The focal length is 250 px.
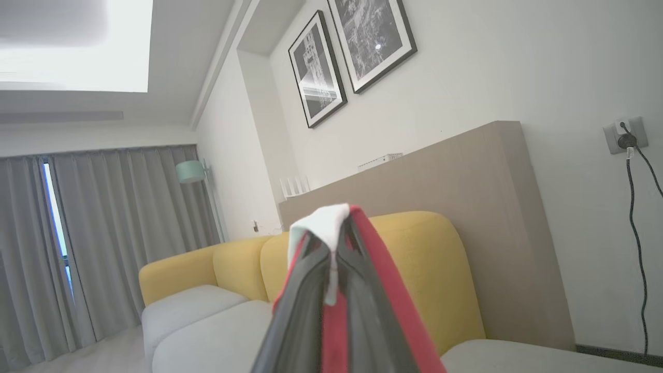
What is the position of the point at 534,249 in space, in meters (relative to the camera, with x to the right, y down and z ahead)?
(0.607, 0.154, 0.741)

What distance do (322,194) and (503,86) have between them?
96.0 centimetres

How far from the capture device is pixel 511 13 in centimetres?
86.2

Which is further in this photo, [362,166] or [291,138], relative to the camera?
[291,138]

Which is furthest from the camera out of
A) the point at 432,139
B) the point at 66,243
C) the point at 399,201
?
the point at 66,243

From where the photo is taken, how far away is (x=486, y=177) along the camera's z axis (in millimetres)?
781

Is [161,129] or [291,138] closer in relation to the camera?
[291,138]

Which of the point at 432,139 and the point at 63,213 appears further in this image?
the point at 63,213

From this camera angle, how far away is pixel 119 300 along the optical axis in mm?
2649

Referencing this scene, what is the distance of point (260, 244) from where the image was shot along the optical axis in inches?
63.42

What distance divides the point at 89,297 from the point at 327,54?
3280mm

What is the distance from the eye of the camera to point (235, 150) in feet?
7.67

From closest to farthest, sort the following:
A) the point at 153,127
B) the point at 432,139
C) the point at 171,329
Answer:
the point at 432,139 → the point at 171,329 → the point at 153,127

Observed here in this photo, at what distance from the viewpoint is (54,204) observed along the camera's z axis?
2.47 metres

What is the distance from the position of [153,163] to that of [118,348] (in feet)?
6.66

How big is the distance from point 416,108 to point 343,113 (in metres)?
0.51

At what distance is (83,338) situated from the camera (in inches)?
93.78

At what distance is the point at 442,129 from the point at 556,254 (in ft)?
2.12

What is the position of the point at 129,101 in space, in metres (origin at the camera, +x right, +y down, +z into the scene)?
(-2.111, -1.010, 2.562)

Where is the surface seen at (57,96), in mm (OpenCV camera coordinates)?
(-2467, -919, 2135)

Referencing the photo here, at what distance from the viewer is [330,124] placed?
1688mm

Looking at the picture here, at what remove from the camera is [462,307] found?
29.89 inches

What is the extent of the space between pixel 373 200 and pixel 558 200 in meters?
0.67
